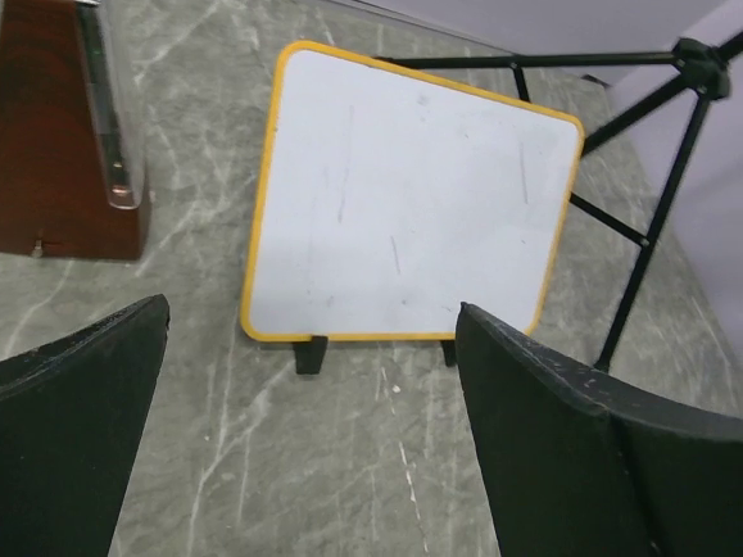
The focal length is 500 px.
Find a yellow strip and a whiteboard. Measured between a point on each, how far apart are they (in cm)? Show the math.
Yellow strip: pixel (297, 46), depth ≈ 32.9 cm
Whiteboard: pixel (413, 188), depth ≈ 39.3 cm
Gap in the image plane ≈ 12.1 cm
Depth gap = 39.3 - 32.9 = 6.4 cm
Distance = sqrt(gap in the image plane^2 + depth gap^2) = sqrt(12.1^2 + 6.4^2) = 13.7 cm
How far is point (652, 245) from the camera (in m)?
0.493
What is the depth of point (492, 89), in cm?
69.6
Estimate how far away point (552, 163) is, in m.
0.450
